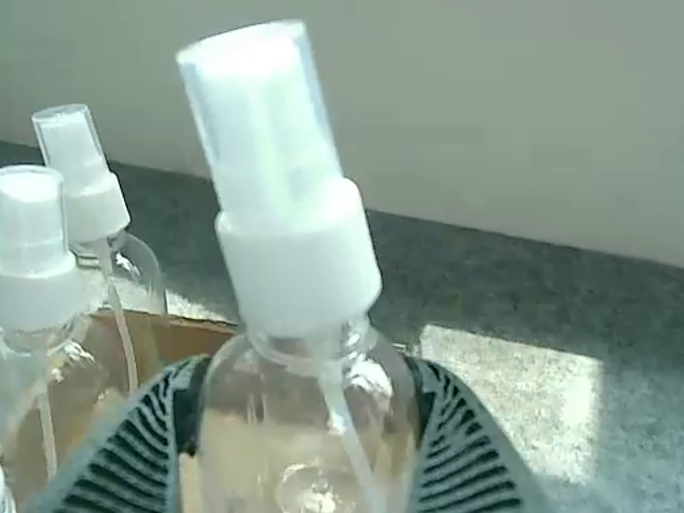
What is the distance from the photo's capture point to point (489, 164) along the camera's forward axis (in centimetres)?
38.8

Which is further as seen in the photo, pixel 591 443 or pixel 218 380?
pixel 591 443

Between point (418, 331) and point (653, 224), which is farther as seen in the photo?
point (653, 224)

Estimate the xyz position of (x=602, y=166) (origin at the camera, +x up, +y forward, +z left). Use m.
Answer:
(0.055, 0.373, -0.158)

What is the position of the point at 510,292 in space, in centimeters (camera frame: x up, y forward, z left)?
(-2.2, 36.8, -10.2)

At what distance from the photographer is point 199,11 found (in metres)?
0.367

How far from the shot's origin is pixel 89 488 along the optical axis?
85 mm

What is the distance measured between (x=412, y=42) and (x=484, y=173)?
0.095m

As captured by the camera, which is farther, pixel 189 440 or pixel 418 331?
pixel 418 331

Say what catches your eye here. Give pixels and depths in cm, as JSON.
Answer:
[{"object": "upright bottle", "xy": [288, 463], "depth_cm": 10.4}]

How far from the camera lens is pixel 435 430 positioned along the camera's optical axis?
0.333 feet

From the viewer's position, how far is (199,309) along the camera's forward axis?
0.334m

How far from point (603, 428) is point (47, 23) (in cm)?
40.6

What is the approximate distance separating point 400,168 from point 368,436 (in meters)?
0.313

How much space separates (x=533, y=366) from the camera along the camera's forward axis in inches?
12.72

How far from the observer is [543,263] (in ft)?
1.293

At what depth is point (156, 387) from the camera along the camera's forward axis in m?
0.109

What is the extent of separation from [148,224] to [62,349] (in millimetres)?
220
